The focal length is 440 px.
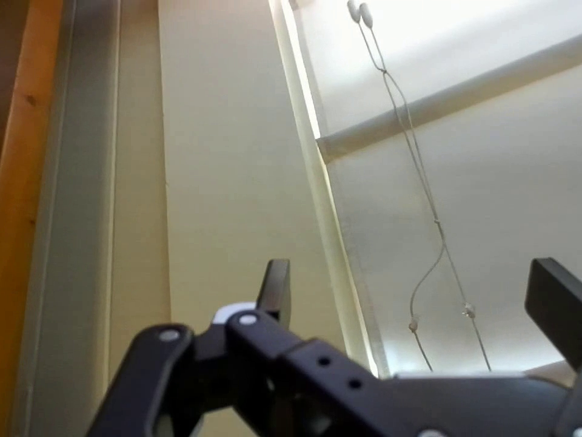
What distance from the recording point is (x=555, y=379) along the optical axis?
257mm

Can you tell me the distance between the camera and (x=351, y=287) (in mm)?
346

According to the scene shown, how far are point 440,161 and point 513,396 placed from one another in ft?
0.940

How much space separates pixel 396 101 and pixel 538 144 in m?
0.131

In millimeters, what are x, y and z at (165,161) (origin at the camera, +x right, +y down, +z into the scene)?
(-125, -58, 460)

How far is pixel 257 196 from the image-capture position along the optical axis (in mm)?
400

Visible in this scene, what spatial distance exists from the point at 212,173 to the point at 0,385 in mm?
229

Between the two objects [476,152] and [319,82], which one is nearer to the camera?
[476,152]

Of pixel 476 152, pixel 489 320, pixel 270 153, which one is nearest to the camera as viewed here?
pixel 489 320

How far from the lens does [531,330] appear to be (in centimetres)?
27.6

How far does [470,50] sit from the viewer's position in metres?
0.392

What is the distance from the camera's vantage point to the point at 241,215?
0.398m

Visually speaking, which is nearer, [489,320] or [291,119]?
[489,320]

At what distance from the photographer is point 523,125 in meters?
0.332

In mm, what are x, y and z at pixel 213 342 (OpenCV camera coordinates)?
(-20, 32, 116)

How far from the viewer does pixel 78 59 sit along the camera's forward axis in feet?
2.030

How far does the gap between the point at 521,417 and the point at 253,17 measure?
0.499 metres

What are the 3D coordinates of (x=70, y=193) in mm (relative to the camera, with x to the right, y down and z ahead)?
(-243, -27, 516)

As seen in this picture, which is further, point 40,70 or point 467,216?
point 40,70

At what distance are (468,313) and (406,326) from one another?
4.4 centimetres

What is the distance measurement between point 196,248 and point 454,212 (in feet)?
0.726

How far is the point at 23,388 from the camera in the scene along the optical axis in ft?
1.396

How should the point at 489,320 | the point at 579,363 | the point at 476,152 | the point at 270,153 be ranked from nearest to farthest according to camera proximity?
the point at 579,363 < the point at 489,320 < the point at 476,152 < the point at 270,153
